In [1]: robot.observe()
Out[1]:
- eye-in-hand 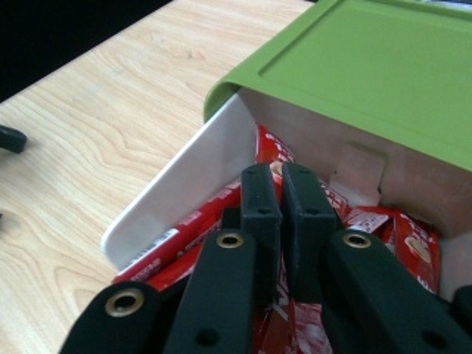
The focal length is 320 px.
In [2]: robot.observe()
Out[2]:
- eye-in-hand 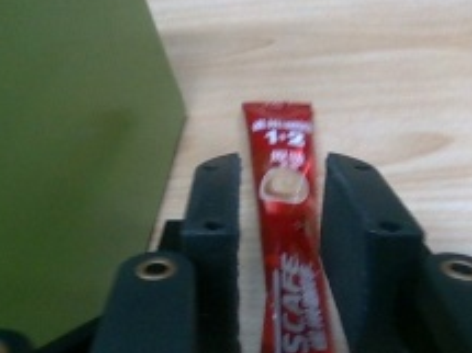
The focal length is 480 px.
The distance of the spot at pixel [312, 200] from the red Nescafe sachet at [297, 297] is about 0.03 metres.
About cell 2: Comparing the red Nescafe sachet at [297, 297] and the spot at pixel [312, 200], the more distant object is the spot at pixel [312, 200].
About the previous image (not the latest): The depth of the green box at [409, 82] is 0.15 metres.
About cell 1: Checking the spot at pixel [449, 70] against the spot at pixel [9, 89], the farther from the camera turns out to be the spot at pixel [9, 89].
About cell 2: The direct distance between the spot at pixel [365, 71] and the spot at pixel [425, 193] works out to 0.06 metres.
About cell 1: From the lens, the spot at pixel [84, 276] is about 0.24 metres away.
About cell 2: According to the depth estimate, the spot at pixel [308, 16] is 0.22 metres from the camera.
